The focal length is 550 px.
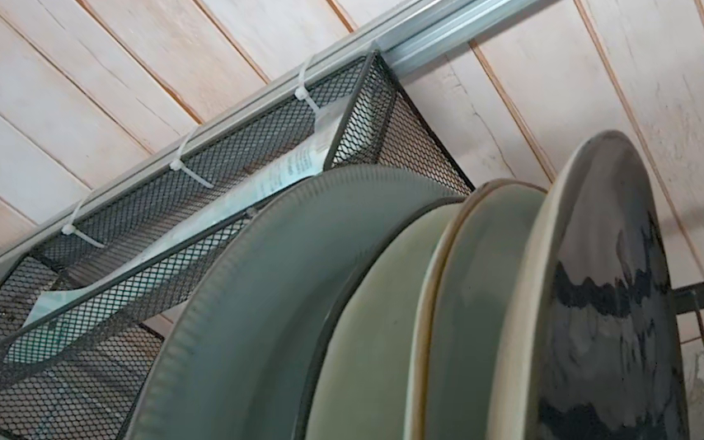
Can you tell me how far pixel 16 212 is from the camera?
543mm

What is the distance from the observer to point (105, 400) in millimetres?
508

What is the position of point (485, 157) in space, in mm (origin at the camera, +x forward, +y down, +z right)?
(416, -45, 104)

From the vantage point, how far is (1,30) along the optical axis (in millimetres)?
433

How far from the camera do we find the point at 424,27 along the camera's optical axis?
1.037 feet

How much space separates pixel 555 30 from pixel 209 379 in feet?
0.969

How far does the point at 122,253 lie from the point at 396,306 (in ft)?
1.226

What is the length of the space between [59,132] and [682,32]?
0.456 metres

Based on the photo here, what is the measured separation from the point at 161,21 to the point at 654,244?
13.53 inches

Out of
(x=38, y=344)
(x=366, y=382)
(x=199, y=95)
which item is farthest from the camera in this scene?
(x=199, y=95)

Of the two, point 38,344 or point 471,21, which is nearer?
point 471,21

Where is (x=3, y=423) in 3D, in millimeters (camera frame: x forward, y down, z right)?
(457, 121, -217)

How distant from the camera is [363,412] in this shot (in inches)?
5.39

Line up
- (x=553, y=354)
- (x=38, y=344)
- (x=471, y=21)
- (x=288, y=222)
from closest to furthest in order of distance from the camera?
(x=553, y=354), (x=288, y=222), (x=471, y=21), (x=38, y=344)

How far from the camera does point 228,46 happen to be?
405 mm

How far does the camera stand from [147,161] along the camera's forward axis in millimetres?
456

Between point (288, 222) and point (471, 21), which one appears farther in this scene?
point (471, 21)

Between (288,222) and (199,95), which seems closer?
(288,222)

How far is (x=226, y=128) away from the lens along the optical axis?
39.2 centimetres

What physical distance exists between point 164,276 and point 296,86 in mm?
122

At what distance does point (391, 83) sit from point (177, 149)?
0.162 m

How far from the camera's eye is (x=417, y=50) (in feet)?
1.060

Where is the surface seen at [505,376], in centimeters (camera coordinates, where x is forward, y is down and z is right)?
(8.9, 2.3, 2.5)
